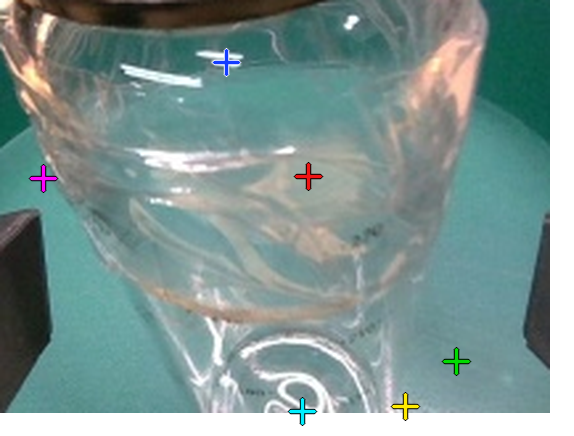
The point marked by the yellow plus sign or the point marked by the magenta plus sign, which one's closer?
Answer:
point marked by the yellow plus sign
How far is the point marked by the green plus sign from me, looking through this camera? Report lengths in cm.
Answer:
18.5
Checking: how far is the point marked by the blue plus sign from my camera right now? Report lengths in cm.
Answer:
5.4
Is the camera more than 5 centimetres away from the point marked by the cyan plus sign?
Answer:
Yep.
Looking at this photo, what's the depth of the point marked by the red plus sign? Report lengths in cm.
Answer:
6.1
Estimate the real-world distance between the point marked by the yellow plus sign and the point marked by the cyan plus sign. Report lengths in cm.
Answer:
7.9
